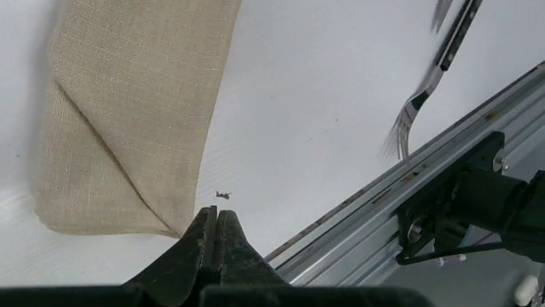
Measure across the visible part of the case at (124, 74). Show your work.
Actual span ≈ 9.2 cm
Endpoints: (47, 58), (217, 95)
Span in pixels = √((217 - 47)² + (95 - 58)²) = 174 px
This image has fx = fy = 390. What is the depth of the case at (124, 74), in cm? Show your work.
Depth = focal length × actual span / span in pixels = 390 × 9.2 / 174 = 20.6 cm
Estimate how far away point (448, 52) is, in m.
0.353
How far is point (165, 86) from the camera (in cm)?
20.7
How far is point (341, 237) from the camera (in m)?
0.357
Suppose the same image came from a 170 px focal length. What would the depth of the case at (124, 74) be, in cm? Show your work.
Depth = focal length × actual span / span in pixels = 170 × 9.2 / 174 = 9.0 cm
